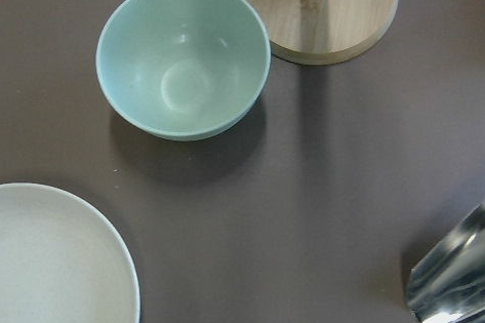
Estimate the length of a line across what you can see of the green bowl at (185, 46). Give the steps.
Physical size ≈ 13.3 cm
Edge pixels: (108, 20), (257, 95)
Apparent size = √((257 − 108)² + (95 − 20)²) = 167 px
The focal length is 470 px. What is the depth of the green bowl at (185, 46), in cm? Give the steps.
Depth = focal length × physical size / apparent size = 470 × 13.3 / 167 = 37.4 cm
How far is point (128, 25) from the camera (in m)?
0.383
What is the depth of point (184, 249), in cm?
38.4
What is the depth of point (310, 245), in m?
0.380
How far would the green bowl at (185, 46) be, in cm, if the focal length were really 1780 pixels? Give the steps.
Depth = focal length × physical size / apparent size = 1780 × 13.3 / 167 = 141.8 cm
